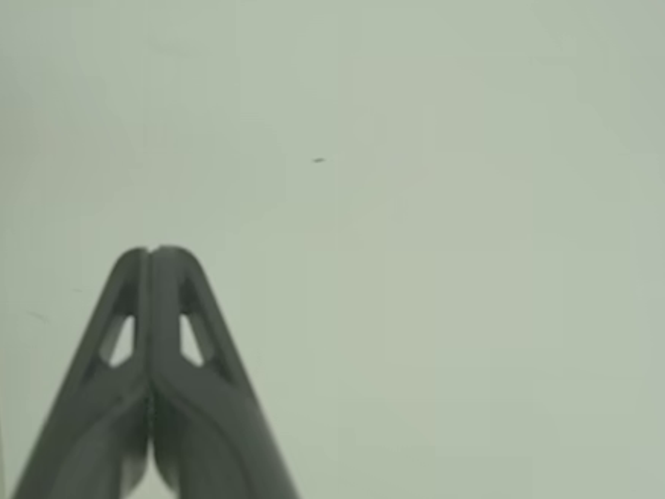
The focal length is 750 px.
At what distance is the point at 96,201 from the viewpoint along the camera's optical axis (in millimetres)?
606

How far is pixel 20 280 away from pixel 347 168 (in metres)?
0.307

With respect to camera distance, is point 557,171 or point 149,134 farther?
point 557,171

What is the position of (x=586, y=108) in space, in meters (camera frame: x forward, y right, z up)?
(0.616, 0.187, 0.108)

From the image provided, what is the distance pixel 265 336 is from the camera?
27.52 inches

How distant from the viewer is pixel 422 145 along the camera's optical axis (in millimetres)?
622

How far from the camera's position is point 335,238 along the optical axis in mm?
657

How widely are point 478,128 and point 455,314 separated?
17.2 centimetres

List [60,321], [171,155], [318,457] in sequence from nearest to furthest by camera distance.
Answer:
1. [171,155]
2. [60,321]
3. [318,457]

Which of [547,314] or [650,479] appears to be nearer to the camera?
[547,314]

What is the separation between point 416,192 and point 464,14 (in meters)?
0.147

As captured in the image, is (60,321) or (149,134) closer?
(149,134)

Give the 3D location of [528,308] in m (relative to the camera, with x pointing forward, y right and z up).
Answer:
(0.700, 0.162, -0.049)

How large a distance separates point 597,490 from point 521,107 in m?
0.407

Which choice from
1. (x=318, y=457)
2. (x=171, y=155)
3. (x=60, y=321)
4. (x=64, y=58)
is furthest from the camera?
(x=318, y=457)

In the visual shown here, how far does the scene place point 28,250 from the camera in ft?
2.039

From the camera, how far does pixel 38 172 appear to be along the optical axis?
583 millimetres

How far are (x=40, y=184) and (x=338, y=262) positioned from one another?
0.267 m

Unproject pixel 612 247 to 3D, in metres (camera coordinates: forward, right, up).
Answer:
(0.676, 0.221, 0.003)

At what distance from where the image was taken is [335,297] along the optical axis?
27.02 inches

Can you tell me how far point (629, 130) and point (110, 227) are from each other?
41.7cm

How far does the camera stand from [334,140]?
611mm

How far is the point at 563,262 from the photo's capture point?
0.682m
